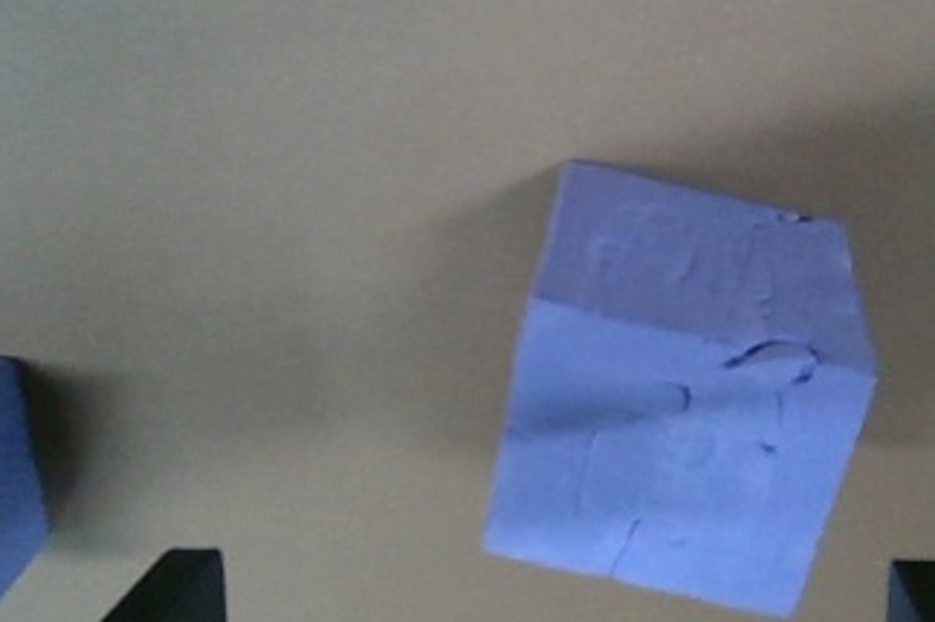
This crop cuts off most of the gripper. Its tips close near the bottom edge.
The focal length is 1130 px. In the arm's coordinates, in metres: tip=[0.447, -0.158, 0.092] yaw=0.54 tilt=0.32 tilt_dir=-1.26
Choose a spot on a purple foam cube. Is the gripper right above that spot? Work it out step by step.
Purple foam cube: at (684, 389)
Going straight down, the gripper lands at: (586, 451)
Error right in the picture ≈ 0.018 m
Error up in the picture ≈ 0.014 m
Picture right, in the arm's axes = (cos(yaw), sin(yaw)) = (cos(0.54), sin(0.54)) = (0.858, 0.514)
Picture up, in the arm's axes = (-sin(yaw), cos(yaw)) = (-0.514, 0.858)
Move = error right * picture right + error up * picture up = 0.018 * (0.858, 0.514) + 0.014 * (-0.514, 0.858) = (0.008, 0.021) m
Goal = tip + move = (0.447, -0.158) + (0.008, 0.021) = (0.455, -0.137) m
Length of the move = sqrt(0.008^2 + 0.021^2) = 0.022 m
Lined up (within 0.02 m)? 0.022 >= 0.02, so no
